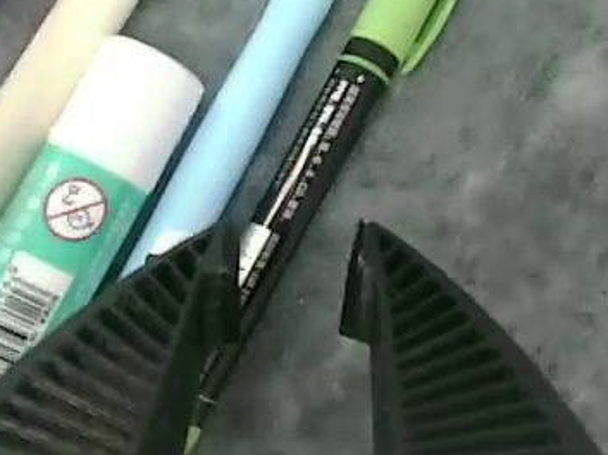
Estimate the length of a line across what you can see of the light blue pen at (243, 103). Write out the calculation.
Real span ≈ 1.1 cm
Opposite edges: (219, 90), (270, 118)
Span in pixels = sqrt((270 - 219)^2 + (118 - 90)^2) = 58 px
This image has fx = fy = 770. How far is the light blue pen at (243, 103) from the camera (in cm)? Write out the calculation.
Depth = focal length * real span / span in pixels = 770 * 1.1 / 58 = 14.6 cm
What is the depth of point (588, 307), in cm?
15.4
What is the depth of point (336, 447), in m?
0.141
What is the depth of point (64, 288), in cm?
12.3
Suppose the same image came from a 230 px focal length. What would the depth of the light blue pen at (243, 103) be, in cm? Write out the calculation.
Depth = focal length * real span / span in pixels = 230 * 1.1 / 58 = 4.4 cm
